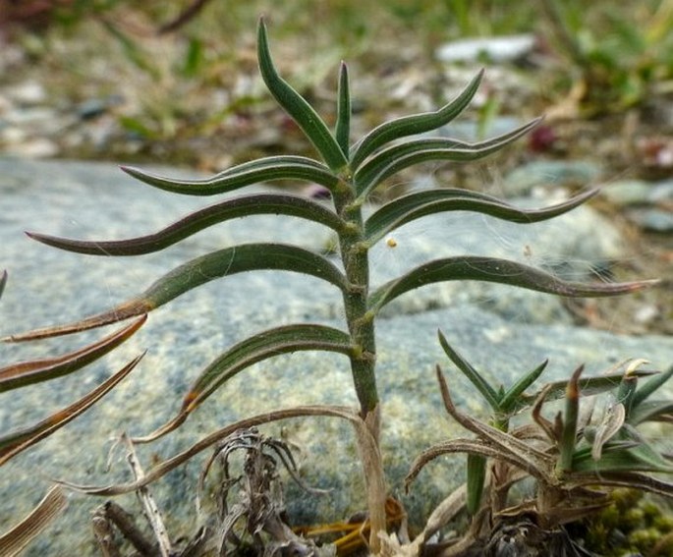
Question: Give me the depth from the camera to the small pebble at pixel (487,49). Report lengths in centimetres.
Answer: 66.0 cm.

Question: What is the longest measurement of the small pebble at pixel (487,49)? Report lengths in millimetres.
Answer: 57 mm.

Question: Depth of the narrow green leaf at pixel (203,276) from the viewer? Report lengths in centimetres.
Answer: 20.0 cm.

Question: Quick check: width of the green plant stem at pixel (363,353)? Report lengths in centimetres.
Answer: 0.5 cm.

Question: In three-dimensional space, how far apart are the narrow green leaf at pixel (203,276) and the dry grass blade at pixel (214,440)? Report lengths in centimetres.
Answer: 3.3 cm.

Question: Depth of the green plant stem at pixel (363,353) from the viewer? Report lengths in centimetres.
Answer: 21.6 cm.

